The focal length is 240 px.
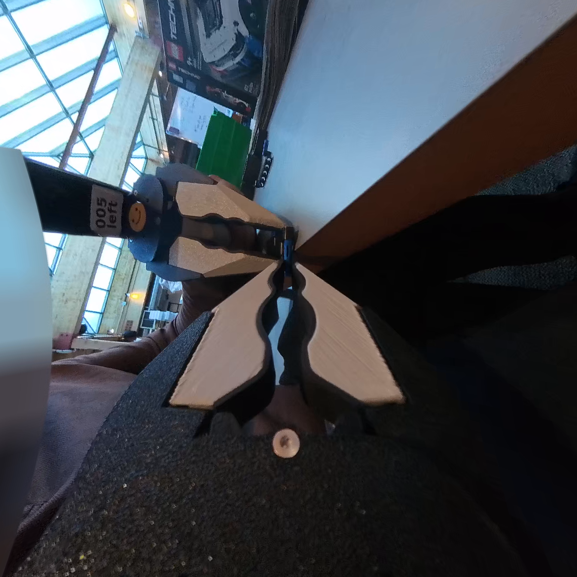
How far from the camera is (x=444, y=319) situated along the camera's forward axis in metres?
0.242

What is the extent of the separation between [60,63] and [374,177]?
25.468 ft

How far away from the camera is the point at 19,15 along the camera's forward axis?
3947mm

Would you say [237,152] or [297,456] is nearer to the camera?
[297,456]

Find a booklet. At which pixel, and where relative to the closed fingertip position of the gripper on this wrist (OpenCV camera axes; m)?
(274, 62), offset (-0.018, -0.285, 0.167)

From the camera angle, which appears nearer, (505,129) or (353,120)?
(505,129)

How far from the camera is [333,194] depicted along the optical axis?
0.374 feet

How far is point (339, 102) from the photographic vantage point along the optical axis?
0.128 m

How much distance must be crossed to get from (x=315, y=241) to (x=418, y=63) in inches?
3.03

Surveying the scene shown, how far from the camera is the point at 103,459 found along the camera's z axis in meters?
0.052

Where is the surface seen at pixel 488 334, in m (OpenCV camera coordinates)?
(0.109, 0.025, 0.133)

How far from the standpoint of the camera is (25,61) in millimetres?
4252

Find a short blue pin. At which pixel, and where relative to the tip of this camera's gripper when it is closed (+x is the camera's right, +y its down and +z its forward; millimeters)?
(288,249), offset (0, -10, -4)

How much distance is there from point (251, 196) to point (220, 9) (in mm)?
498

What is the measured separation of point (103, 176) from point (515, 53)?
6131 millimetres

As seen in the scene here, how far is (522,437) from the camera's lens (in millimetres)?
102

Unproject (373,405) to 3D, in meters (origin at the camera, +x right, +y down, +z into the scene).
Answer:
(0.022, 0.031, 0.064)

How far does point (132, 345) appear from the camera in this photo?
0.404m
